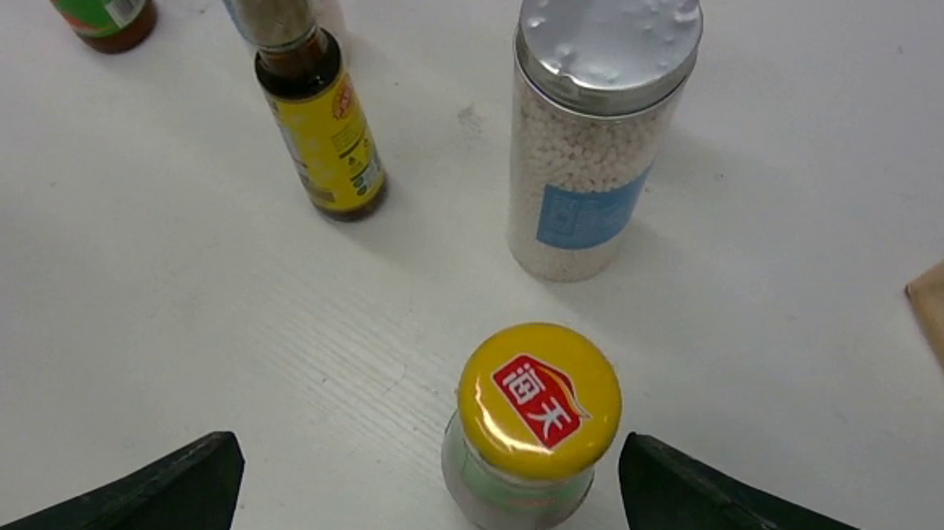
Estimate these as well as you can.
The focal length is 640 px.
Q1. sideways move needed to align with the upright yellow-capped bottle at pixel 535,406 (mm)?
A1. right by 22

